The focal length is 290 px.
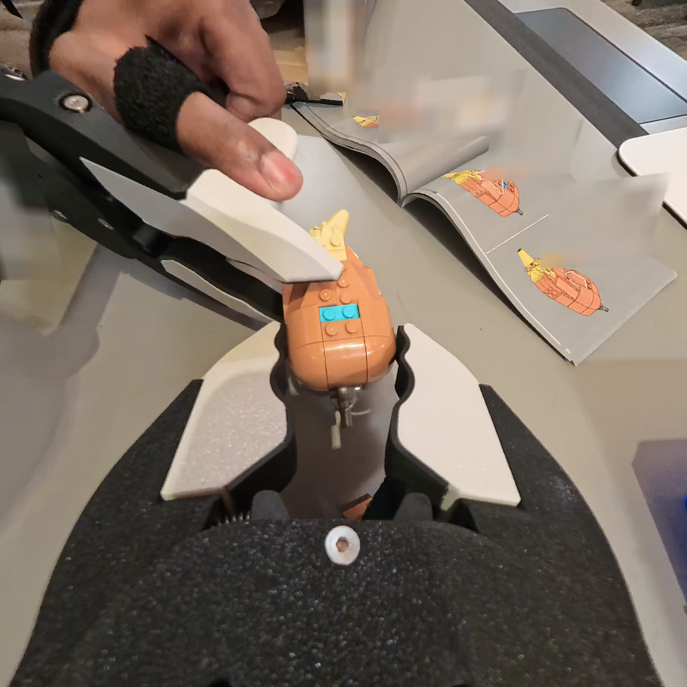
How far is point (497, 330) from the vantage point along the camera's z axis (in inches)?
8.07

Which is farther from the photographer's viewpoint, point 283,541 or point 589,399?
point 589,399

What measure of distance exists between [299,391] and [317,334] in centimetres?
8.2

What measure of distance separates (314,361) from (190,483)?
0.06 m

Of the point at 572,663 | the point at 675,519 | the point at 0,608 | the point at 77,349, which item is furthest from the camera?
the point at 77,349

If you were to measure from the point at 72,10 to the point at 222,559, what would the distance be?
194 millimetres

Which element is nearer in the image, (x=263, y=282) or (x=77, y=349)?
(x=263, y=282)

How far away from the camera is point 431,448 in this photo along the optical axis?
0.07 meters

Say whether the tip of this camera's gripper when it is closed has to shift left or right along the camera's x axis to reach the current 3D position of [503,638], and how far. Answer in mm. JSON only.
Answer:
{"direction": "right", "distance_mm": 23}

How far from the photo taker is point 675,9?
2290 millimetres

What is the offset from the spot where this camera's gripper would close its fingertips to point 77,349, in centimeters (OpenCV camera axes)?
(-17.8, 1.2, 4.9)

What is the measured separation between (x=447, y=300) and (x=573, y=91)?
1.084 ft

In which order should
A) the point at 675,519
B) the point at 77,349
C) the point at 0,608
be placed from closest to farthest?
the point at 0,608 → the point at 675,519 → the point at 77,349

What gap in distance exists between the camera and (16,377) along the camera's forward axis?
0.606 feet

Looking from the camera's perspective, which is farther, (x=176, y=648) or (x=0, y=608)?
(x=0, y=608)

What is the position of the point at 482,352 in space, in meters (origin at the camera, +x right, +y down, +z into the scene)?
(0.095, 0.007, 0.198)

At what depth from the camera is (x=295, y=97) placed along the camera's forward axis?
298 mm

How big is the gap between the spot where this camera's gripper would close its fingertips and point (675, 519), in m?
0.21

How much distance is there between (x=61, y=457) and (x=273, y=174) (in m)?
0.20

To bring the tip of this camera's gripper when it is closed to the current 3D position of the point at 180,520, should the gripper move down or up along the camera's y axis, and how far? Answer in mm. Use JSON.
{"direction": "down", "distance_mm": 43}

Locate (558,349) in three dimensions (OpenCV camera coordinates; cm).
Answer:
(14.6, 0.4, 19.6)

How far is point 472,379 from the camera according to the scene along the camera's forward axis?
3.72 inches

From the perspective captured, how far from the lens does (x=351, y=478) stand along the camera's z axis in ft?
0.54

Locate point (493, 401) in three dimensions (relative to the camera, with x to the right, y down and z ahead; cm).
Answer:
(4.5, 1.7, 8.6)

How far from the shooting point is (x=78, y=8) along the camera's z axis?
0.11 meters

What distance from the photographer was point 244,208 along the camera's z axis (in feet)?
0.32

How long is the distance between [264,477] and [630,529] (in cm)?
20.9
